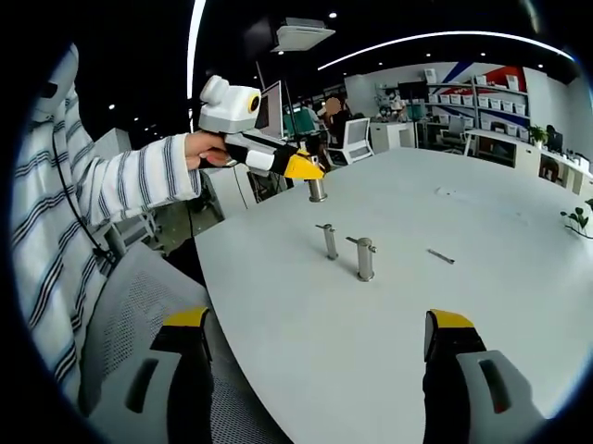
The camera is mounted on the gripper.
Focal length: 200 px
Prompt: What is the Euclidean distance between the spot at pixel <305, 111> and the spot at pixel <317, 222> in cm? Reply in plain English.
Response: A straight line from the spot at pixel <305, 111> to the spot at pixel <317, 222> would be 169.5 centimetres long.

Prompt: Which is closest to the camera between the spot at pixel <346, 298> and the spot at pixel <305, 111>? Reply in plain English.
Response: Of the spot at pixel <346, 298> and the spot at pixel <305, 111>, the lower depth value goes to the spot at pixel <346, 298>.

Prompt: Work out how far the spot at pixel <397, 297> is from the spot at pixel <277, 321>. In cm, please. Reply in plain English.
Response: A straight line from the spot at pixel <397, 297> to the spot at pixel <277, 321> would be 16.2 centimetres long.

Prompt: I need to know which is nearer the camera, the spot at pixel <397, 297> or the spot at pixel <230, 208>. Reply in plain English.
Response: In the comparison between the spot at pixel <397, 297> and the spot at pixel <230, 208>, the closer to the camera is the spot at pixel <397, 297>.

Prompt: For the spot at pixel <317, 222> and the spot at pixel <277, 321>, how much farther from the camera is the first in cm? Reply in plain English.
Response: Relative to the camera, the spot at pixel <317, 222> is deeper than the spot at pixel <277, 321> by 20.9 centimetres.

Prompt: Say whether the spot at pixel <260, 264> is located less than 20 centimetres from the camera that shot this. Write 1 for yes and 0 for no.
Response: 0

